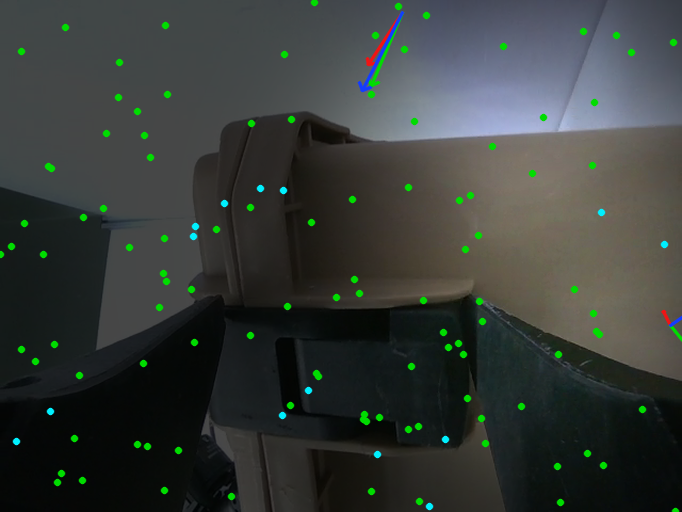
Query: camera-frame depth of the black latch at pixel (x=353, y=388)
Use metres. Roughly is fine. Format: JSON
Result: {"value_m": 0.15}
